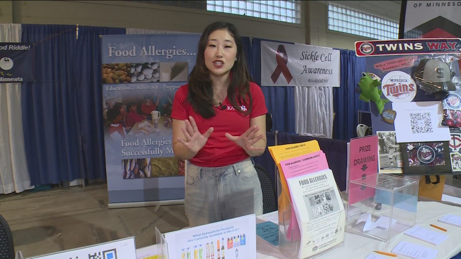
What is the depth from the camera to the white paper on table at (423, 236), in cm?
97.3
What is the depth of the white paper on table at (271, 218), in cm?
115.3
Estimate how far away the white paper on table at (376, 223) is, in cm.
102.5
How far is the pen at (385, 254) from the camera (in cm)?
85.5
